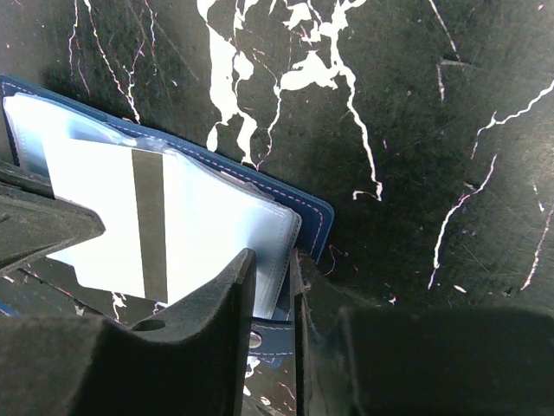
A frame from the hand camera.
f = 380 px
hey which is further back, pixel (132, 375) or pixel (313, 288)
Pixel (313, 288)
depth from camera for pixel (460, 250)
About 12.3 centimeters
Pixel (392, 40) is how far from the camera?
About 10.3 centimeters
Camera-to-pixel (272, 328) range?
About 17.7 centimeters
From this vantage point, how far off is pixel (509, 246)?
About 11.5 centimeters
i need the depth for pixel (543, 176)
About 10.2 centimeters
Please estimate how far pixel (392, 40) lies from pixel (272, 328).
About 13.1 centimeters
